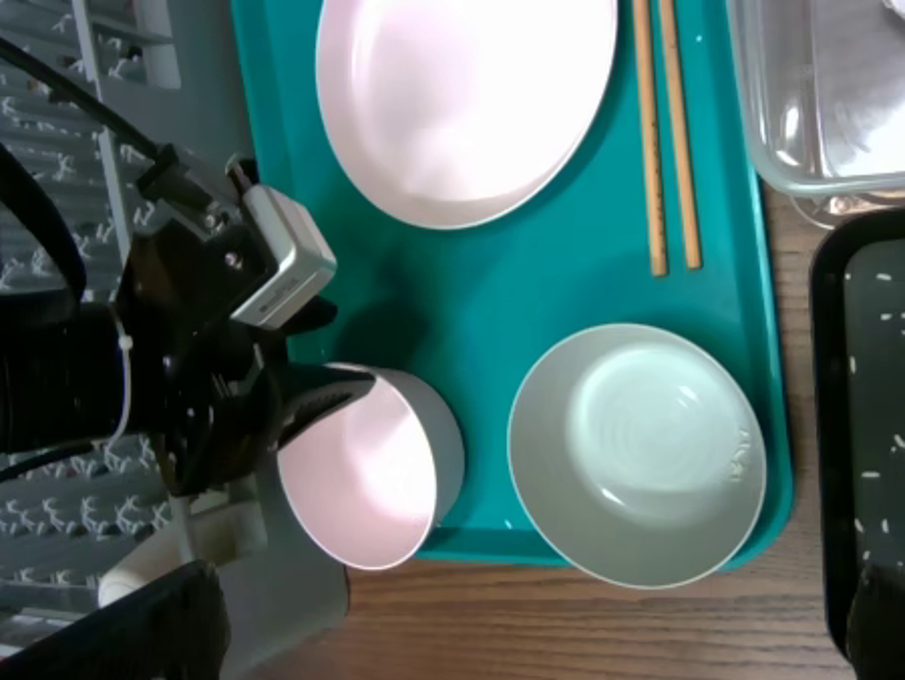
Prompt: Operator check: the large white plate at (x=463, y=81) left or right of TCP?
[1] left
[2] right
Response: [1]

Prompt: how far forward must the claw go to be level with the large white plate at (x=463, y=81)
[1] 0.32m
[2] 0.08m
[3] 0.16m
[4] 0.63m
Response: [1]

